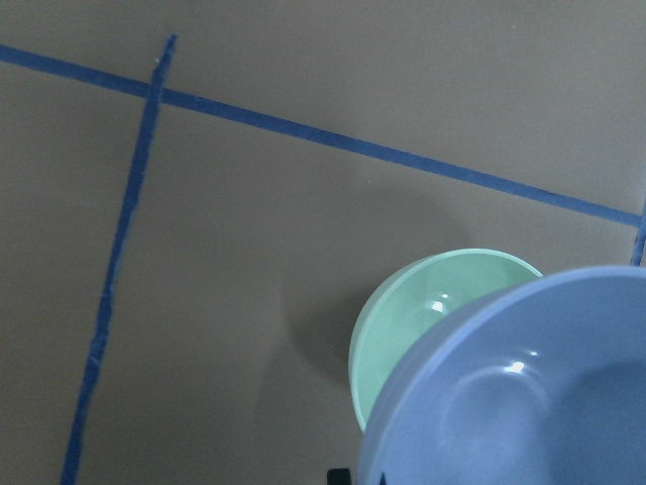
Question: Is it the green bowl at (x=424, y=313) or the blue bowl at (x=525, y=404) that's farther from the camera?
Answer: green bowl

Question: Determine whether point (x=79, y=263) is positioned farther from the camera than point (x=529, y=44). True or false?
Answer: false

Question: how far apart the green bowl at (x=424, y=313) and the blue bowl at (x=525, y=404)
[metres]
Answer: 0.142

Question: distance camera point (x=204, y=401)
[metres]
Answer: 0.322

